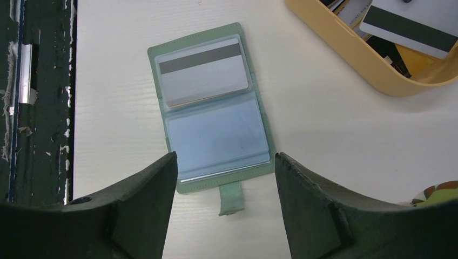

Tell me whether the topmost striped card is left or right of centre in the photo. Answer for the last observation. right
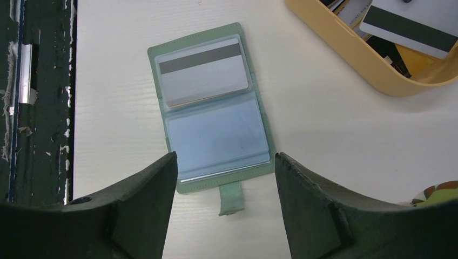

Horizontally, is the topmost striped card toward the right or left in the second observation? right
